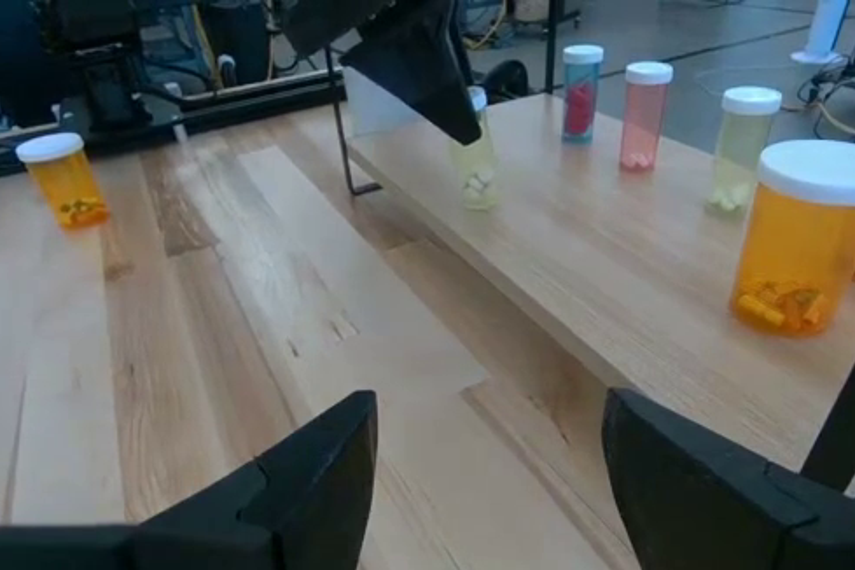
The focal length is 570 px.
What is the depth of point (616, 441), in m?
0.10
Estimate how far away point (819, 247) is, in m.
0.20
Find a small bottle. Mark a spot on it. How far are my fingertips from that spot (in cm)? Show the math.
Where the fingertips would meet: at (490, 413), depth ≈ 10.9 cm
Small bottle: at (752, 104), depth ≈ 27.8 cm
Ahead = object depth - fingertip depth = 27.8 - 10.9 = 16.9 cm
Right of the fingertips ≈ 14.7 cm
Down from the fingertips ≈ -12.4 cm
Distance = √(ahead² + right² + down²) = √(16.9² + 14.7² + (-12.4)²) = 25.6 cm
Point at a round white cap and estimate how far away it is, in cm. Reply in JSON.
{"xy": [53, 147], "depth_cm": 43.7}
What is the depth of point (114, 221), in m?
0.47
